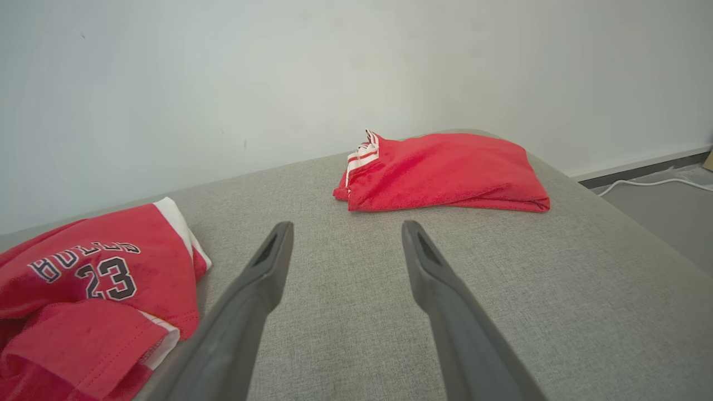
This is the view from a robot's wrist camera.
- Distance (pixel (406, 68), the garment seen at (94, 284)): 518 mm.
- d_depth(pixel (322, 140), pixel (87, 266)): 387 mm.
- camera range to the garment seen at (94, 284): 174 mm.
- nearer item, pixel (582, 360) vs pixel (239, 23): Pixel (582, 360).
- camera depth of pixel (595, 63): 539 mm.
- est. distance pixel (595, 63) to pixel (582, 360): 646 mm.
